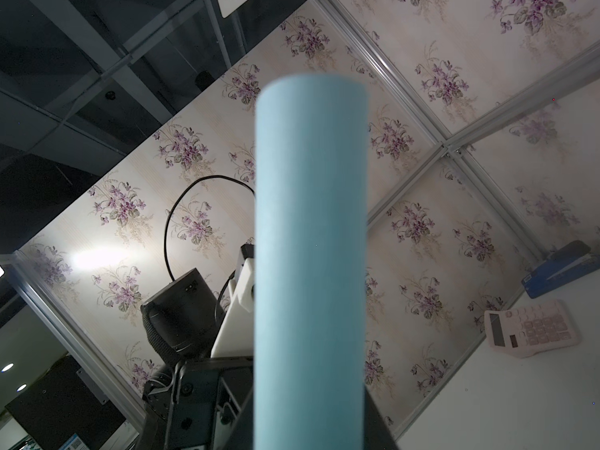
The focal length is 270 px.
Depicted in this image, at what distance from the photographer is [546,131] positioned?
545 mm

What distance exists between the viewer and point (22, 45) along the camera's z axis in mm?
2018

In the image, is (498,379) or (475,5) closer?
(475,5)

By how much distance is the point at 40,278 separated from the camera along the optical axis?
26.73 inches

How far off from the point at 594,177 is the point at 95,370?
45.62 inches

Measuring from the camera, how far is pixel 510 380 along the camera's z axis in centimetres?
53.7

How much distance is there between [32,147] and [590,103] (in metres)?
3.194

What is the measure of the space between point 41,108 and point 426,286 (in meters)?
2.837

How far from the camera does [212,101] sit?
0.731 m

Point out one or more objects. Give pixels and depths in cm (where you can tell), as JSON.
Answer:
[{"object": "bent paper", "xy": [311, 232]}, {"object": "pink calculator", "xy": [531, 329], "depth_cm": 56.2}]

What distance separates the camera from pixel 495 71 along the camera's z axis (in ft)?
1.788

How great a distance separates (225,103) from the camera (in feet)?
2.410

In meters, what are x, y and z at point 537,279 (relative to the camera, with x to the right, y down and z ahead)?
(0.565, 0.120, 0.633)

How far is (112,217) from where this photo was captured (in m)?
0.701

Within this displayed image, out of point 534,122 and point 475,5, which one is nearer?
point 475,5

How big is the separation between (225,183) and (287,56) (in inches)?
14.87

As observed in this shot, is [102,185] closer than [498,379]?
No

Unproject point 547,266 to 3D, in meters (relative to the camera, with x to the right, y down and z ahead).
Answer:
(0.584, 0.091, 0.627)
